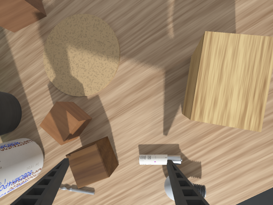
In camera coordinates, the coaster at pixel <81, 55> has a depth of 20.0 cm.
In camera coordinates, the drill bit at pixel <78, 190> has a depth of 20.2 cm.
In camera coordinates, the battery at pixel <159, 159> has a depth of 17.9 cm.
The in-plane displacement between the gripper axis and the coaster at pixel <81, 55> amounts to 4.5 cm left and 9.5 cm up.
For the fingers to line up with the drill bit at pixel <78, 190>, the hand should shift 5.1 cm left.
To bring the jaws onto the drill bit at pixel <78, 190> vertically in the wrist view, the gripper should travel 5.7 cm down.
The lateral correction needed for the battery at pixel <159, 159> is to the right.
